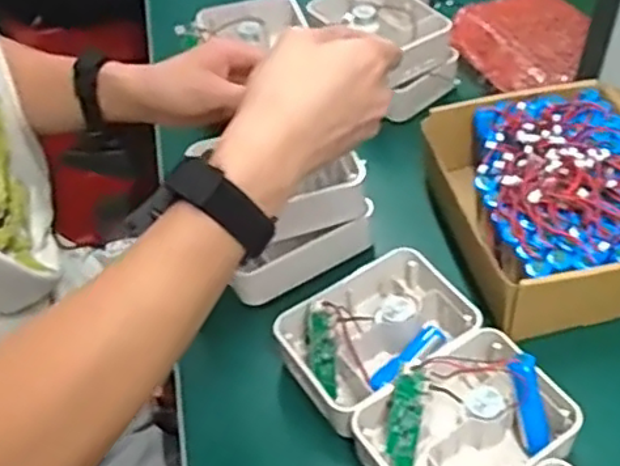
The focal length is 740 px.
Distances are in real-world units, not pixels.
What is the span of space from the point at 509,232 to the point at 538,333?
0.082m

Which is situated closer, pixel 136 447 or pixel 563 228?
pixel 563 228

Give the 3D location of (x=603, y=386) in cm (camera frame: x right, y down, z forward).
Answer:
(22.1, 11.6, 52.7)

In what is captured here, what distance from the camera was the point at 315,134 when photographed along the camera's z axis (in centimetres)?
42.5

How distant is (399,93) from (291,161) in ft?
1.072

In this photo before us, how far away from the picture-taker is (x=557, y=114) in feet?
1.998

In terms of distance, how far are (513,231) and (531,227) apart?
0.051 ft

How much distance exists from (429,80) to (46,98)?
369 millimetres

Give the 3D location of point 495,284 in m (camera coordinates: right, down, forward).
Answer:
(0.137, 0.038, 0.531)

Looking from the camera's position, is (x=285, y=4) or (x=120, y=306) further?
(x=285, y=4)

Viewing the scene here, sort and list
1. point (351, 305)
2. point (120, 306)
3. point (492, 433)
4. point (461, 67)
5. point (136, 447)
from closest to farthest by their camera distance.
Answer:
point (120, 306)
point (492, 433)
point (351, 305)
point (136, 447)
point (461, 67)

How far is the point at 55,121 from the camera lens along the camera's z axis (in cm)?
75.4

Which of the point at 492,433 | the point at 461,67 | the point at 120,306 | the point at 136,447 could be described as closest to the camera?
the point at 120,306

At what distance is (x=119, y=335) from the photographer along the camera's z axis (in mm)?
387

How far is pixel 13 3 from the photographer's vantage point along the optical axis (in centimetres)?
130.4

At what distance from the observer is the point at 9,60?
709 mm

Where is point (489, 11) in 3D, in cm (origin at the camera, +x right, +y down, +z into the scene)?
(19.8, -24.4, 79.2)

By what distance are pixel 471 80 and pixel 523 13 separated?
10.2 centimetres

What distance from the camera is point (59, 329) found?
0.377 meters

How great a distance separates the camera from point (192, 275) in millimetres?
404

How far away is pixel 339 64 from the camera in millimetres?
427

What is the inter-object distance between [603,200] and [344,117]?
0.233 metres

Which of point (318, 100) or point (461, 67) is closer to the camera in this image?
point (318, 100)
